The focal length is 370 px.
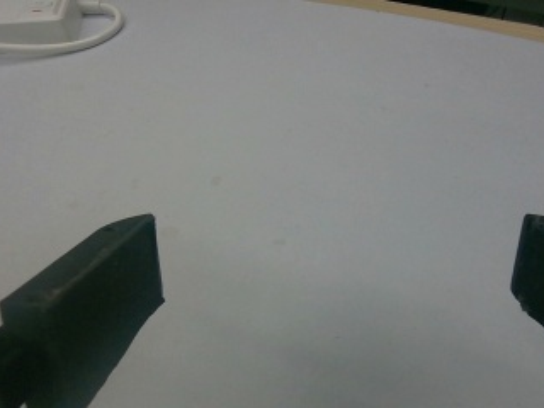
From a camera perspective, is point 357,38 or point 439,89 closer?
point 439,89

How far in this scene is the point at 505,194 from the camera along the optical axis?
0.211m

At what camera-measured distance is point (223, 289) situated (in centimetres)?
17.9

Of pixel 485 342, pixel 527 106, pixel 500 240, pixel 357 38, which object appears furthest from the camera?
pixel 357 38

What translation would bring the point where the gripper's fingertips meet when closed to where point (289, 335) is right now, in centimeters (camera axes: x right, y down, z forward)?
(-0.9, 5.2, 5.1)

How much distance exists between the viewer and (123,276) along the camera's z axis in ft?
0.255

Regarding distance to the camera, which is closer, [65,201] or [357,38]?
[65,201]

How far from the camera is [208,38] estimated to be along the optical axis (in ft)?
1.171

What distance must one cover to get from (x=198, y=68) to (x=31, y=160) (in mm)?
144

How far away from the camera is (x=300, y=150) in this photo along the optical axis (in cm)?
24.3

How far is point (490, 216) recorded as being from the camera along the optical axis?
7.92 inches

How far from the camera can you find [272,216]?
20.7cm

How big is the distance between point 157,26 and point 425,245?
337 millimetres

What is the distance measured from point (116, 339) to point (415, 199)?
0.180 m

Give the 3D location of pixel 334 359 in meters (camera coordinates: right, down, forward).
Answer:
(0.027, 0.066, 0.155)

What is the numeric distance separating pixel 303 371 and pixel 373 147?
151mm

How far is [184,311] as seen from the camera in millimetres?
172

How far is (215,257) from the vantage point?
0.191 m

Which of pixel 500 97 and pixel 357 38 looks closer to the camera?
pixel 500 97

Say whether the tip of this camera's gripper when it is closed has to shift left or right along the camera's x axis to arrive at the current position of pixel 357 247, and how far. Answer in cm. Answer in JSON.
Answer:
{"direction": "right", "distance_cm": 2.8}

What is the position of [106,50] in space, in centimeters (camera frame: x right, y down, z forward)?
(-14.9, -14.0, 34.5)

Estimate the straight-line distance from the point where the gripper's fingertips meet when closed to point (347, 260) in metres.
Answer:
0.081

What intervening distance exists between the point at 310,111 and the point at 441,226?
12.8cm

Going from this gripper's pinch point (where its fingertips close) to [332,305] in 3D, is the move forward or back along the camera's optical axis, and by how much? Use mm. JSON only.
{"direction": "forward", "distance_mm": 60}

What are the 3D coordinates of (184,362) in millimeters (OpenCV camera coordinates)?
(-36, 67, 157)

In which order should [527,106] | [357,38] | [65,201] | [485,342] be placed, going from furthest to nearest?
1. [357,38]
2. [527,106]
3. [65,201]
4. [485,342]

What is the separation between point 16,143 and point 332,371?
0.813ft
